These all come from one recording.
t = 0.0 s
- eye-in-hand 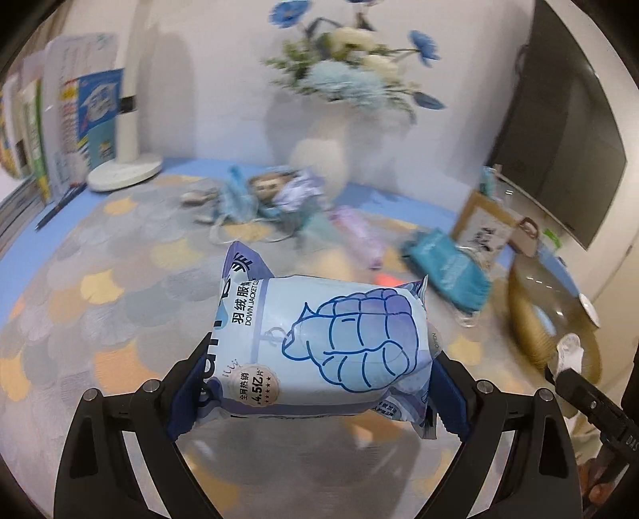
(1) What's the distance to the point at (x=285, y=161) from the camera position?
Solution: Roughly 471 millimetres
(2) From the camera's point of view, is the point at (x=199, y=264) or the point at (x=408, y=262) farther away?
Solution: The point at (x=408, y=262)
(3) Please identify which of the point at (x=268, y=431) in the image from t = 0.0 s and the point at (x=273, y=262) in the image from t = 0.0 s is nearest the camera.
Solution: The point at (x=268, y=431) in the image from t = 0.0 s
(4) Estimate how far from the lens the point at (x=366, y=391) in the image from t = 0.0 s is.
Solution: Roughly 77 millimetres
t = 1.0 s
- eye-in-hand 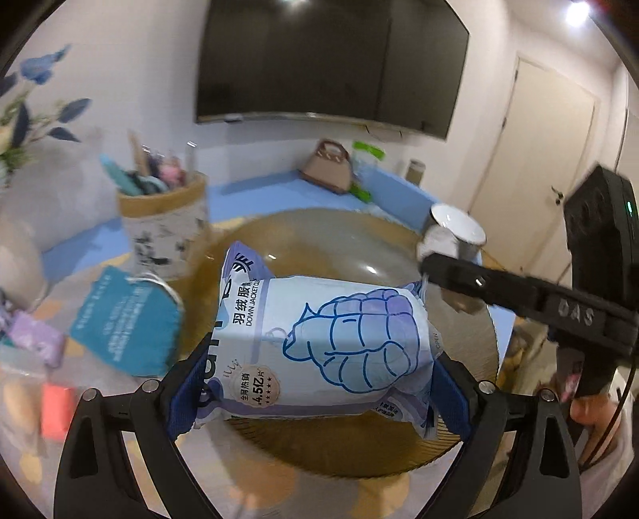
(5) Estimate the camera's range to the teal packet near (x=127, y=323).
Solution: Roughly 179 millimetres
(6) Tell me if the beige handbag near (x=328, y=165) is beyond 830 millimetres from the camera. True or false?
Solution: False
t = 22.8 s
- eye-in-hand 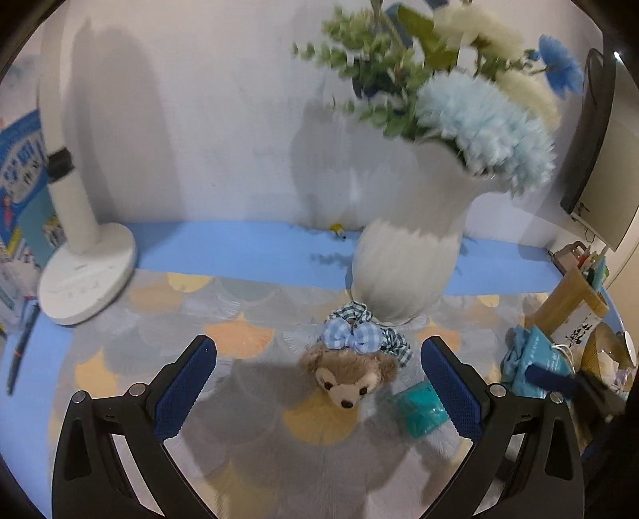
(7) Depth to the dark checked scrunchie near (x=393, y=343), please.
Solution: Roughly 191 millimetres
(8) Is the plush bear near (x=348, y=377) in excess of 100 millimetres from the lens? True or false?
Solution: True
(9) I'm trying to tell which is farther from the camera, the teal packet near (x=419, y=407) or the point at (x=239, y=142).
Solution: The point at (x=239, y=142)
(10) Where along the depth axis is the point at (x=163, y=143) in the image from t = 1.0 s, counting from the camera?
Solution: Roughly 342 millimetres
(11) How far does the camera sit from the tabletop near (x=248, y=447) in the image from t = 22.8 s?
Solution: Roughly 132 millimetres
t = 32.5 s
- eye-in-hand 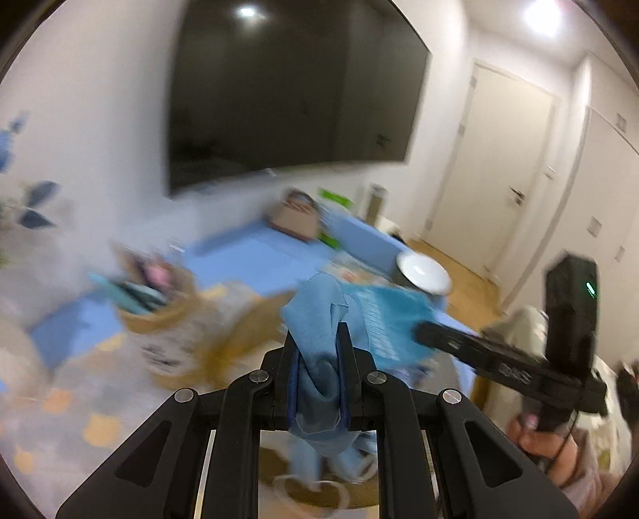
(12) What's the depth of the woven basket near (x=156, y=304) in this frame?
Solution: Roughly 194 millimetres
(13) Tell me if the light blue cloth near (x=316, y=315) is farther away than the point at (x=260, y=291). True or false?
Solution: False
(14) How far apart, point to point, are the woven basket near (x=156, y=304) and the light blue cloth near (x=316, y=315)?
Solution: Roughly 170 millimetres
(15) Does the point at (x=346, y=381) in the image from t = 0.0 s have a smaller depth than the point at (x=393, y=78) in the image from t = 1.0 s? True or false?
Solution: True
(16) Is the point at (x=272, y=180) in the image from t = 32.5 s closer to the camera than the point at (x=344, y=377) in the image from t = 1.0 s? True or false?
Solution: False
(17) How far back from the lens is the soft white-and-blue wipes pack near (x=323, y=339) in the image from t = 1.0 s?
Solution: Roughly 76 millimetres
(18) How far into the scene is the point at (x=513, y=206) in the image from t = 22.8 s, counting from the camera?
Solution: Roughly 360 millimetres
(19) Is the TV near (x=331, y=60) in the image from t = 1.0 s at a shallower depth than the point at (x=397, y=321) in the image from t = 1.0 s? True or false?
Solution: False
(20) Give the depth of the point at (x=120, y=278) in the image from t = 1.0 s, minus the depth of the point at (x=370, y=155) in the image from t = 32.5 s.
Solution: -488 millimetres
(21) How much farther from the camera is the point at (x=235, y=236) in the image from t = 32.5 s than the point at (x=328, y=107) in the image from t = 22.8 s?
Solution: 314 millimetres
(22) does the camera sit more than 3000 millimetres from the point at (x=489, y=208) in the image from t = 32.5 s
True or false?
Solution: False
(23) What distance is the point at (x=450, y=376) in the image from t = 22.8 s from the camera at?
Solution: Roughly 77 millimetres
